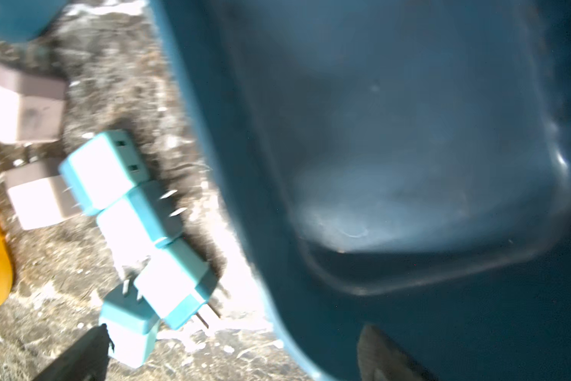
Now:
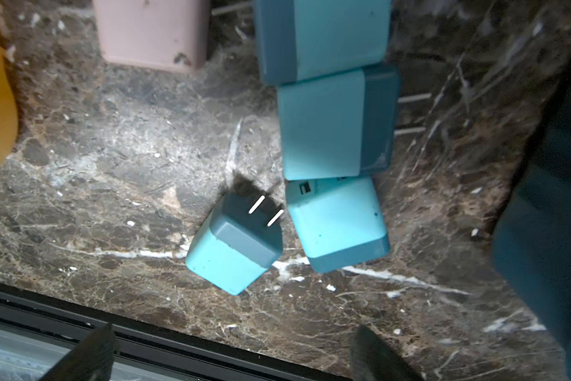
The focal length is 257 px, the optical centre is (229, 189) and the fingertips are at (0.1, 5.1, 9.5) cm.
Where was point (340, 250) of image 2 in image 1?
[176, 305]
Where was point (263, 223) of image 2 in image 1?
[135, 299]
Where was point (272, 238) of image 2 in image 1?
[139, 309]
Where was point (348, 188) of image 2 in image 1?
[157, 256]
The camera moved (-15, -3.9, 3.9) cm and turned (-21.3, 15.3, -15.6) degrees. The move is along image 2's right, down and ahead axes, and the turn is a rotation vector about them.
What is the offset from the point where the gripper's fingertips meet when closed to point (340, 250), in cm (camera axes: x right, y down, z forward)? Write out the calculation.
Match in image 1: (176, 305)
Lens distortion: small
With the camera's turn undone = (176, 305) rotated by (21.3, -15.3, 15.6) degrees = (88, 181)
Parallax in x = 88 − 340 = -252 px
Pixels from centre = 88 − 229 = -141 px
Depth = (focal length × move right − pixels from centre × move ahead) / parallax = (257 × (-15) − (-141) × 3.9) / (-252) = (-3855 − (-549.9)) / (-252) = -3305.1 / (-252) = 13.1 cm
Right of the camera ≈ 5.6 cm
Down from the camera ≈ 2.9 cm
Offset = (right, down, depth) − fingertips = (5.6, 2.9, 13.1) − (0.1, 5.1, 9.5) = (5.5, -2.2, 3.6) cm
Between the fingers? no
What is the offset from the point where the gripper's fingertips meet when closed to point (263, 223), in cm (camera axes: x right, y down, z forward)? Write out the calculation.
Match in image 1: (135, 299)
Lens distortion: small
With the camera's turn undone = (135, 299) rotated by (21.3, -15.3, 15.6) degrees = (41, 166)
Parallax in x = 41 − 263 = -222 px
Pixels from centre = 41 − 229 = -188 px
Depth = (focal length × move right − pixels from centre × move ahead) / parallax = (257 × (-15) − (-188) × 3.9) / (-222) = (-3855 − (-733.2)) / (-222) = -3121.8 / (-222) = 14.1 cm
Right of the camera ≈ 1.9 cm
Down from the camera ≈ 1.7 cm
Offset = (right, down, depth) − fingertips = (1.9, 1.7, 14.1) − (0.1, 5.1, 9.5) = (1.8, -3.4, 4.6) cm
Between the fingers? no
